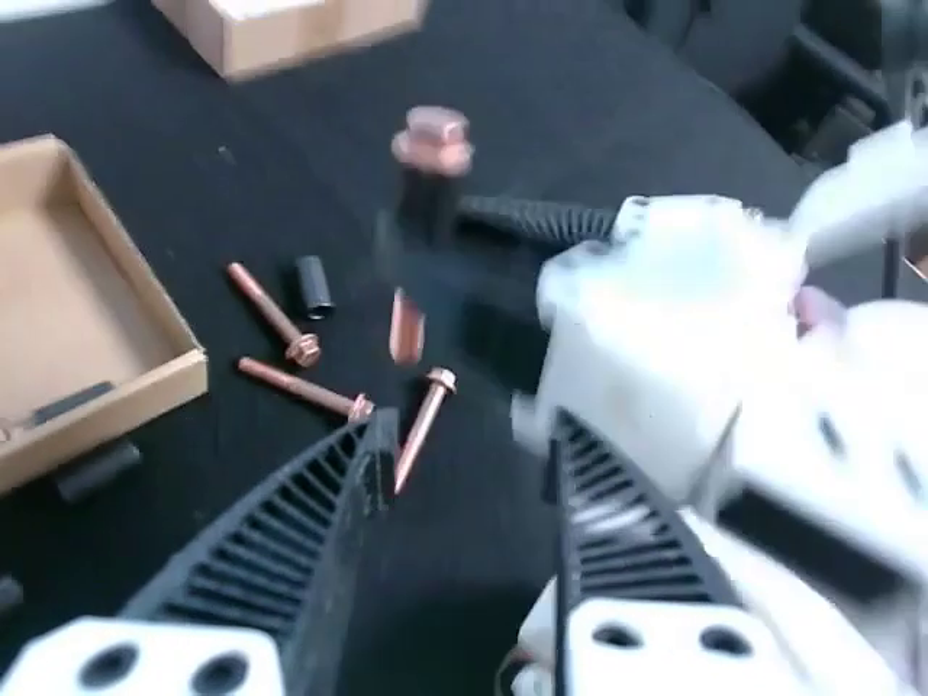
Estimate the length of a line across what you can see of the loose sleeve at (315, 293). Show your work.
Physical size ≈ 4.2 cm
Edge pixels: (305, 255), (322, 317)
Size in pixels = √((322 − 305)² + (317 − 255)²) = 64 px
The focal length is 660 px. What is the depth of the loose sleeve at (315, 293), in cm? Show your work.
Distance = focal length × physical size ÷ size in pixels = 660 × 4.2 ÷ 64 = 43.3 cm
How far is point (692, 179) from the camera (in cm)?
60.0
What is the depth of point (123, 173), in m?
0.423
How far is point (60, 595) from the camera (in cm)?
28.8
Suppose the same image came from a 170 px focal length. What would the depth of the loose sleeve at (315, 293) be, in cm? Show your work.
Distance = focal length × physical size ÷ size in pixels = 170 × 4.2 ÷ 64 = 11.2 cm
